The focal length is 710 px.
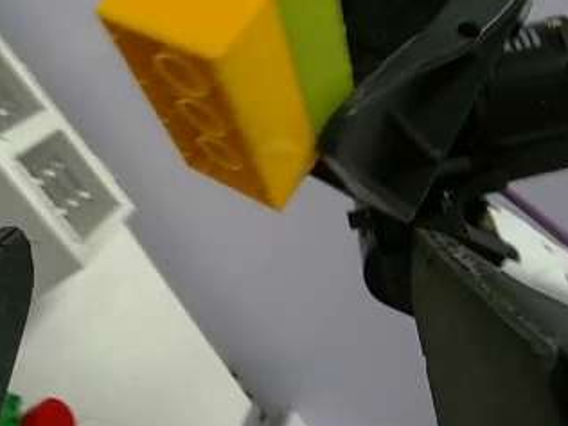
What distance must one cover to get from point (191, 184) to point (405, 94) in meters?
0.63

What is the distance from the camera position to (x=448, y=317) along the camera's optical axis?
0.12 metres

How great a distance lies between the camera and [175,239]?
0.84m

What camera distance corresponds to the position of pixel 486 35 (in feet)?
0.74

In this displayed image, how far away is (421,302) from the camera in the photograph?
0.14 meters

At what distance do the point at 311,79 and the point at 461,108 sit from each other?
8.9cm

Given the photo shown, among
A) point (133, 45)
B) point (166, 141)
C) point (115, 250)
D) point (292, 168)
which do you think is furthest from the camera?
point (166, 141)

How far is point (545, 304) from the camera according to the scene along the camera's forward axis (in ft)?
0.34

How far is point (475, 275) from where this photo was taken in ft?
0.38

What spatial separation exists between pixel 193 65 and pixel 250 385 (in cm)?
78.1

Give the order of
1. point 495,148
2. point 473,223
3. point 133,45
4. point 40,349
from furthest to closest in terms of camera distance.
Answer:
point 40,349
point 473,223
point 495,148
point 133,45

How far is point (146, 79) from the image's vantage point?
15.2cm

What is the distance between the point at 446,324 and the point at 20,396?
489 millimetres

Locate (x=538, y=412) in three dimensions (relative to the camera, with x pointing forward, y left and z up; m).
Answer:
(0.087, -0.030, -0.024)

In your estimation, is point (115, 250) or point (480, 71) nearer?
point (480, 71)

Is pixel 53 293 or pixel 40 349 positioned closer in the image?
pixel 40 349

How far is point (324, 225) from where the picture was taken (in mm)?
806

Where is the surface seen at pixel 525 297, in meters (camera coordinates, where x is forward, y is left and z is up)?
(0.106, -0.035, -0.012)

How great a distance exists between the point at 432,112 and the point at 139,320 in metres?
0.55

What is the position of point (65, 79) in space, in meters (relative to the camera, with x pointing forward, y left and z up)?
(0.810, 0.258, 0.157)

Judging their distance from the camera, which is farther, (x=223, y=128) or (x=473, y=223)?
(x=473, y=223)

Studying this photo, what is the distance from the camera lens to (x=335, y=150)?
0.586 ft
